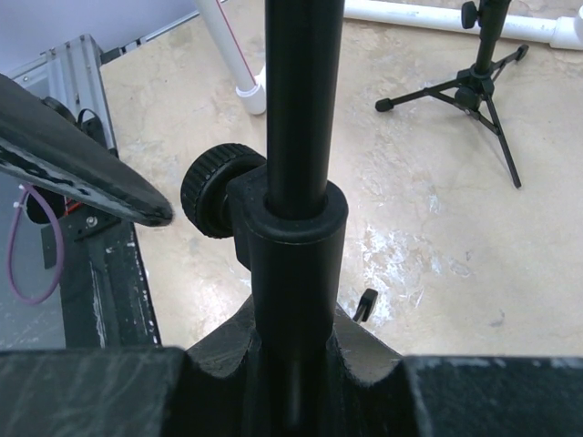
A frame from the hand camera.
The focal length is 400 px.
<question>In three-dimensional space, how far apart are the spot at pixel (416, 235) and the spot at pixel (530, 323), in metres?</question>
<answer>0.136 m</answer>
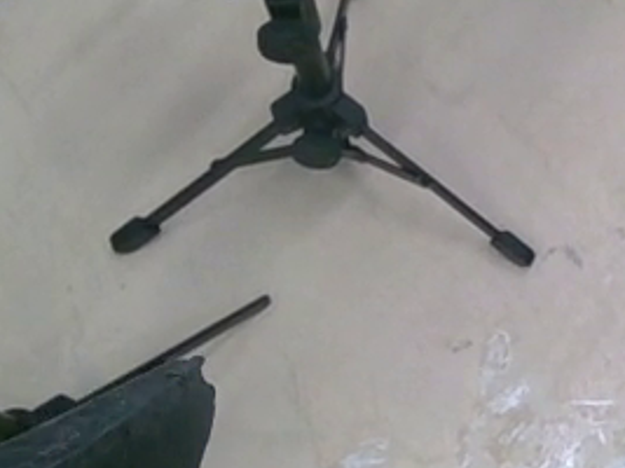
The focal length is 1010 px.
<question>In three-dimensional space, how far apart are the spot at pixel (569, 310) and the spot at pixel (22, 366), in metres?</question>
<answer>0.257 m</answer>
